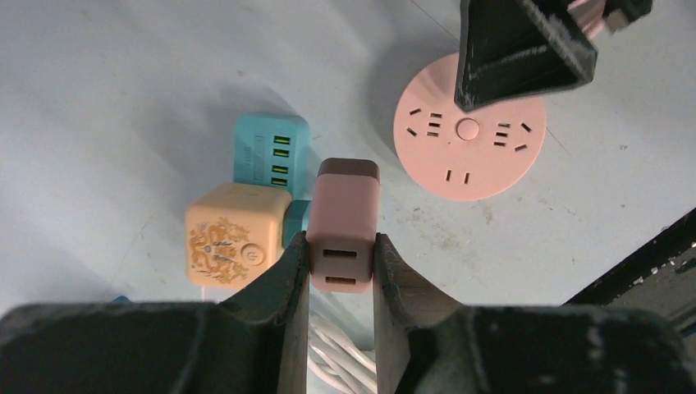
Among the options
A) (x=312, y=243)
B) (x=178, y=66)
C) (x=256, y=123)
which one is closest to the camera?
(x=312, y=243)

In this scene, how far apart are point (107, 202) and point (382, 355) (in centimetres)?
32.7

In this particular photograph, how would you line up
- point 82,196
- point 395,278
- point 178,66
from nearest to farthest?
point 395,278 < point 178,66 < point 82,196

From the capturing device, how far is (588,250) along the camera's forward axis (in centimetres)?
27.7

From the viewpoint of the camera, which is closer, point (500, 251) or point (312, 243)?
point (312, 243)

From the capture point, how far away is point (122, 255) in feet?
1.103

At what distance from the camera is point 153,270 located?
0.336 meters

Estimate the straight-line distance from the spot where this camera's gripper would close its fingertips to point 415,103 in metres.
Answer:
0.128

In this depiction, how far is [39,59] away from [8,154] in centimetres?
9.8

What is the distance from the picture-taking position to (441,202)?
282mm

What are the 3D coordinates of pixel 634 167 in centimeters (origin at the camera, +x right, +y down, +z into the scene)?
(20.9, -2.2, 25.7)

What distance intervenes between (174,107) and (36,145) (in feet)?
0.474

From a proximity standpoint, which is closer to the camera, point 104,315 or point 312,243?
point 104,315

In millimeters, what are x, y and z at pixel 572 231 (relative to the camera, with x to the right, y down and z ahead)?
(174, 26, 274)

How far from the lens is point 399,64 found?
10.20 inches

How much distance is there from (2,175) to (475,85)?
0.421m

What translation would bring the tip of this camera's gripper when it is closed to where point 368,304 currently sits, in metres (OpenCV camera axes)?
(0.019, 0.078, 0.166)

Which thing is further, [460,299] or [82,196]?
[82,196]

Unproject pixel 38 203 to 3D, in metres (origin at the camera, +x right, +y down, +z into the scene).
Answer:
(-0.297, 0.006, 0.333)

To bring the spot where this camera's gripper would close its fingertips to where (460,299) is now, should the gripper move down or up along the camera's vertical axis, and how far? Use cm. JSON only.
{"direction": "down", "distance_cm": 6.9}

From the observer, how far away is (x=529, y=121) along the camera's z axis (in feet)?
0.757

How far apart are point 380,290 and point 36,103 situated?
0.366 m

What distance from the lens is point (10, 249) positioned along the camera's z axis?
0.352 metres

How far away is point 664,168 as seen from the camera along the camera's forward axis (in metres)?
0.254

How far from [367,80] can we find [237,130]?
10.3cm

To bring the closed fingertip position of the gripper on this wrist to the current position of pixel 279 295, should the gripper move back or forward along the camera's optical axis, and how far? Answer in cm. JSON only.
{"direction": "back", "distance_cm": 6.7}

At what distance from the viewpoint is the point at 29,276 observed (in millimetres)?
358
